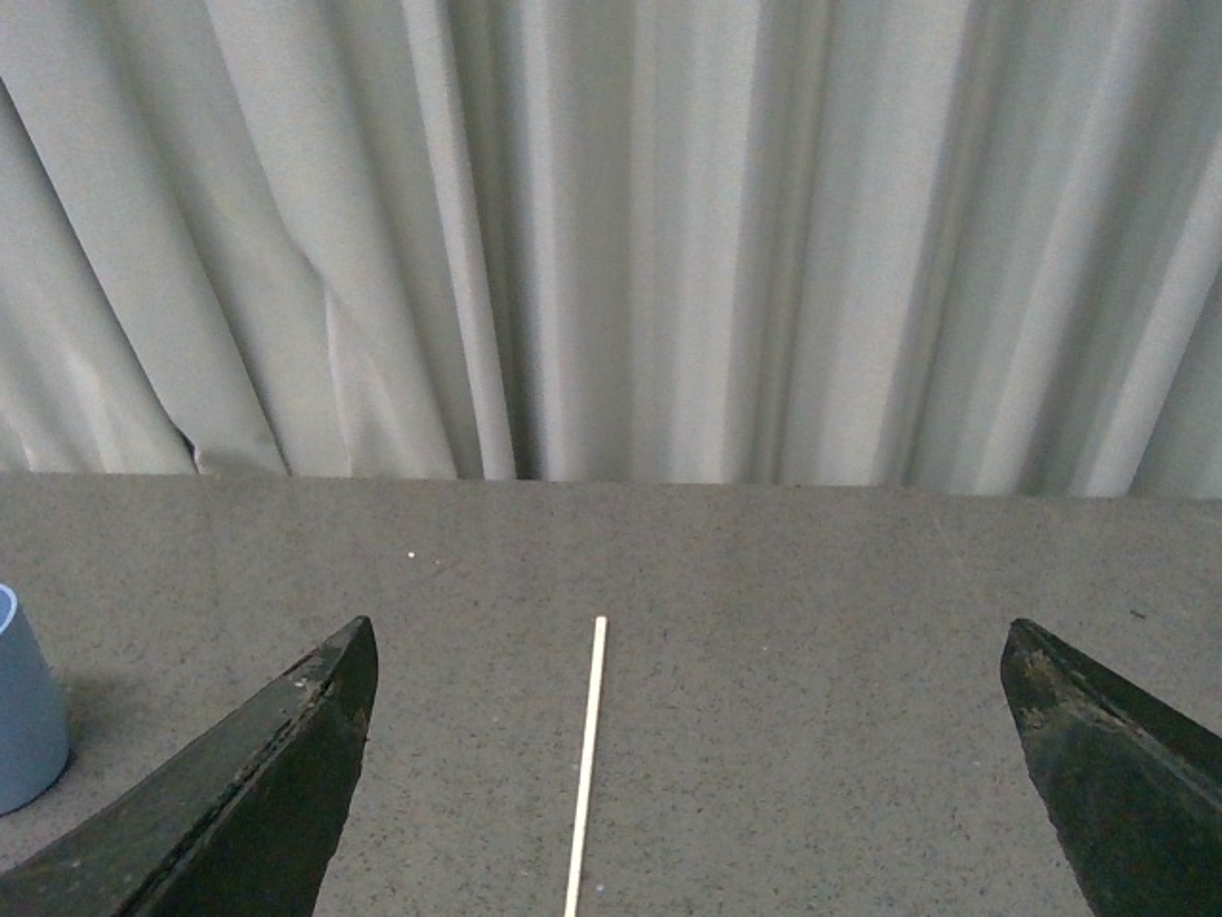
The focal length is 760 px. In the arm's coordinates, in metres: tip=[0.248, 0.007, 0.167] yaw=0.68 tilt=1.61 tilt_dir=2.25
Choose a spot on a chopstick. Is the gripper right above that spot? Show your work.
Chopstick: at (587, 767)
Going straight down, the gripper lands: below the image
Offset right in the image ≈ -0.031 m
Offset up in the image ≈ 0.216 m
Image right, in the arm's axes = (cos(yaw), sin(yaw)) = (cos(0.68), sin(0.68)) = (0.778, 0.629)
Image up, in the arm's axes = (-sin(yaw), cos(yaw)) = (-0.629, 0.778)
Move = offset right × image right + offset up × image up = -0.031 × (0.778, 0.629) + 0.216 × (-0.629, 0.778) = (-0.160, 0.149) m
Goal = tip + move = (0.248, 0.007) + (-0.160, 0.149) = (0.088, 0.156) m
Distance to move = √((-0.160)² + 0.149²) = 0.219 m
Lined up (within 0.02 m)? 0.219 ≥ 0.02, so no
